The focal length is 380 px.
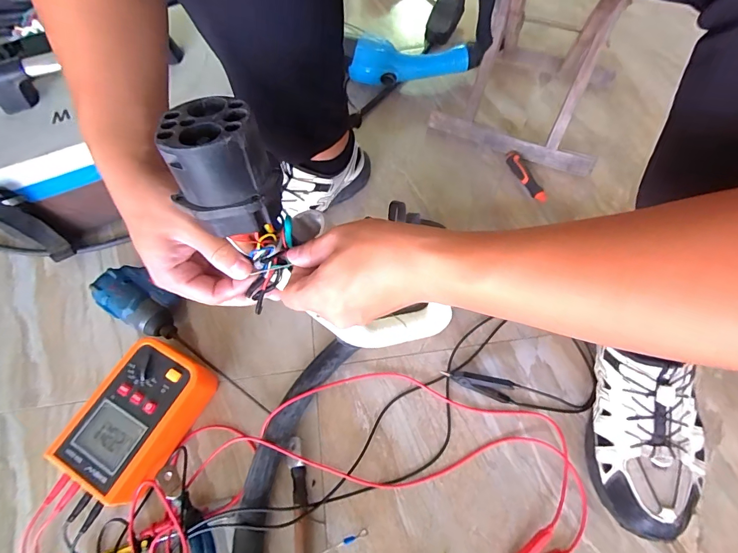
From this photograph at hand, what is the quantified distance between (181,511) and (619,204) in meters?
0.717

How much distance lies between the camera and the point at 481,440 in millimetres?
454

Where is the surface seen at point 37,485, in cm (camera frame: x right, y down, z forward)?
(-40.0, 25.3, 46.1)

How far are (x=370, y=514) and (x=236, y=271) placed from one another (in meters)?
0.317

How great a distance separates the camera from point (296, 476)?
0.436m

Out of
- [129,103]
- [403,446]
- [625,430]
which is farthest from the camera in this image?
[403,446]

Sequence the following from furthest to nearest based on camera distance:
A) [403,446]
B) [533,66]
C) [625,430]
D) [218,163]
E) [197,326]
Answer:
[533,66]
[197,326]
[403,446]
[625,430]
[218,163]

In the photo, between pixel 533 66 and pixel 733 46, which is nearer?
pixel 733 46

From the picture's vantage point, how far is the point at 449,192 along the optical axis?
60.6cm

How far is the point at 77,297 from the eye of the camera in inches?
22.26

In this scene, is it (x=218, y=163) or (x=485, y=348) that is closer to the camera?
(x=218, y=163)

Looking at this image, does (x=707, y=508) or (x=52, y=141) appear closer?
(x=707, y=508)

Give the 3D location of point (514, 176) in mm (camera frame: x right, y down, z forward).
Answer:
(233, -160, 610)

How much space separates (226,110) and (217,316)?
0.355 m

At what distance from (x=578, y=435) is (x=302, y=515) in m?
0.331

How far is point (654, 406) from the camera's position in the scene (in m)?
0.380

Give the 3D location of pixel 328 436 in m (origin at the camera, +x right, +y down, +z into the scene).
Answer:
(-0.049, 0.194, 0.463)

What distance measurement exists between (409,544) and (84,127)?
0.495 m

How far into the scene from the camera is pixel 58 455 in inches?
16.55

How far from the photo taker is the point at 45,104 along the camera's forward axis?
1.677ft

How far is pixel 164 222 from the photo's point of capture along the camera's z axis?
0.294 metres

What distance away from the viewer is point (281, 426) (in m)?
0.440

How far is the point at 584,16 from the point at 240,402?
101.5cm
